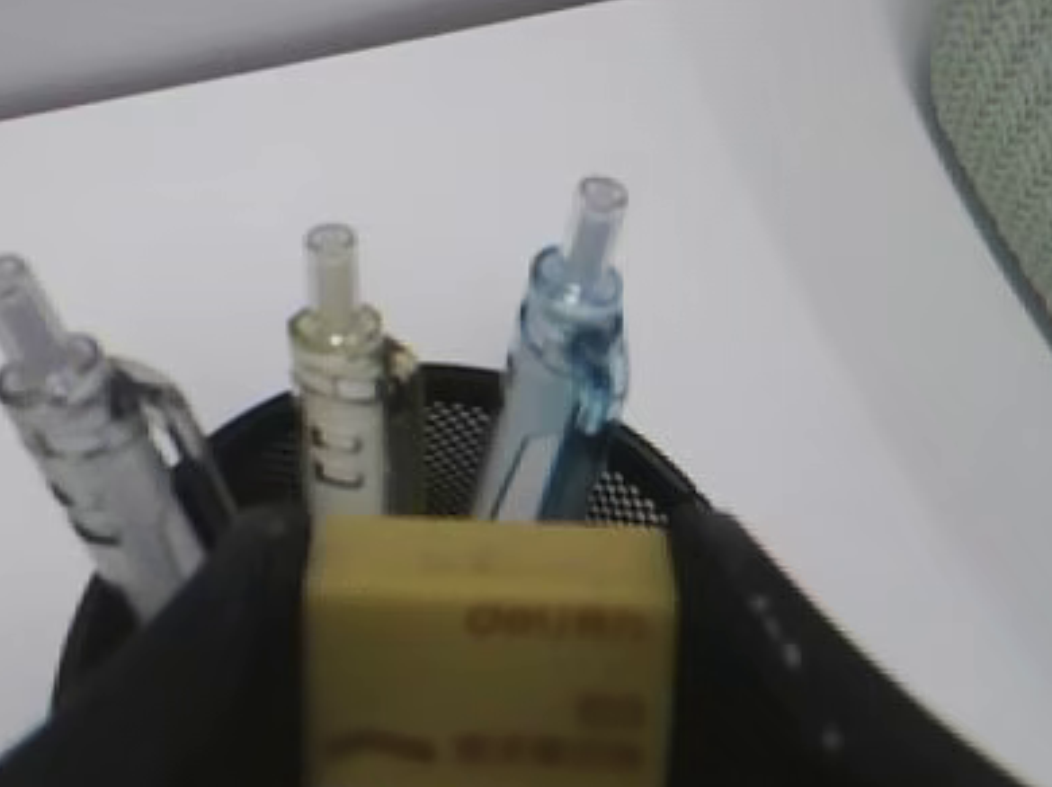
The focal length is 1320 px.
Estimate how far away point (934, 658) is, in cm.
25.7
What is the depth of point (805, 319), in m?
0.289
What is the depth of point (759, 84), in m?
0.324
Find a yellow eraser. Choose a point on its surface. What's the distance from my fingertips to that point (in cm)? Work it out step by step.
Where the fingertips would meet: at (486, 641), depth ≈ 12.0 cm
Yellow eraser: at (489, 664), depth ≈ 10.5 cm
Ahead = object depth − fingertip depth = 10.5 − 12.0 = -1.5 cm
Right of the fingertips ≈ 0.0 cm
Down from the fingertips ≈ -0.3 cm
Distance = √(ahead² + right² + down²) = √((-1.5)² + 0.0² + (-0.3)²) = 1.5 cm
